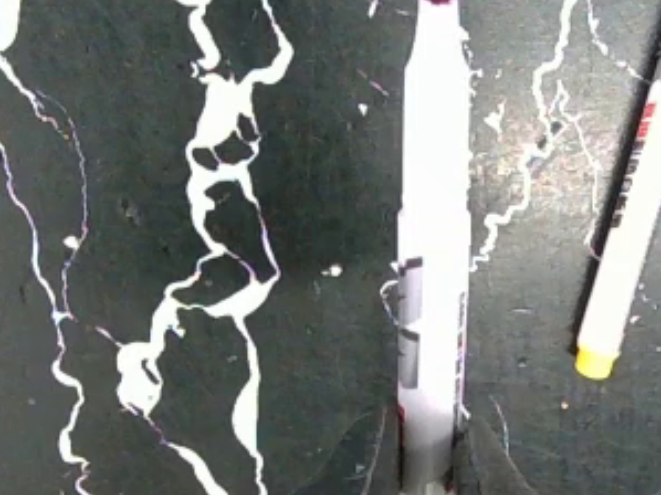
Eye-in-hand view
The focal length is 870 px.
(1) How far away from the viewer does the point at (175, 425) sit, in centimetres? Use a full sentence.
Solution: The range from the camera to the point at (175, 425) is 22.8 centimetres.
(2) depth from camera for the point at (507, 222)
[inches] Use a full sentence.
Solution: In this image, the depth of the point at (507, 222) is roughly 8.0 inches.
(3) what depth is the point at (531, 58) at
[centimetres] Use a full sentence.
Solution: The depth of the point at (531, 58) is 18.9 centimetres.
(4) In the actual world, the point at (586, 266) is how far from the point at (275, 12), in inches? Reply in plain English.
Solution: Straight-line distance, the point at (586, 266) to the point at (275, 12): 3.6 inches.
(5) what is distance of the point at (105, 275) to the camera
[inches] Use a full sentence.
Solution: From where the picture was taken, the point at (105, 275) is about 8.4 inches away.
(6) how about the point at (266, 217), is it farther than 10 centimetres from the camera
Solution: Yep
